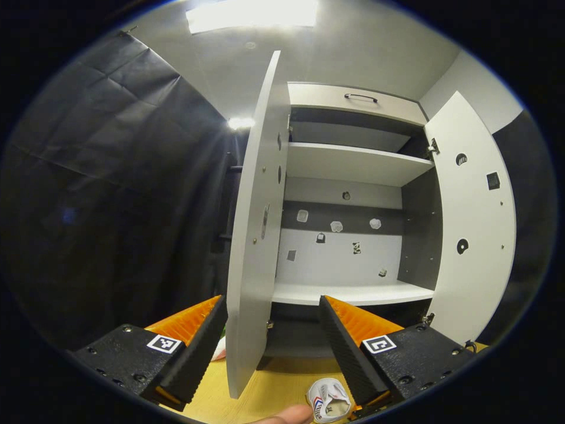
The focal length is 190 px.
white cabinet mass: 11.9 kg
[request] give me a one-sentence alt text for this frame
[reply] A fisheye view past two gripper fingers shows a white cabinet with its doors open.
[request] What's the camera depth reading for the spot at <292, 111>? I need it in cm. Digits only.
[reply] 52.5
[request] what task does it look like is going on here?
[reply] possibly opening or closing a cabinet
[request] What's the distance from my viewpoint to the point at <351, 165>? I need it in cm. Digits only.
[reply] 58.6
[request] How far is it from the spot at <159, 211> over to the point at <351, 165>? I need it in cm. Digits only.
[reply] 75.9
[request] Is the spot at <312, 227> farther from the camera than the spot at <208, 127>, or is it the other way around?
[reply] spot at <208, 127>
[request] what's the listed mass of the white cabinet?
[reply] The white cabinet's mass is listed as 11.9 kg.
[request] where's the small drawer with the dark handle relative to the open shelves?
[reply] above the shelves
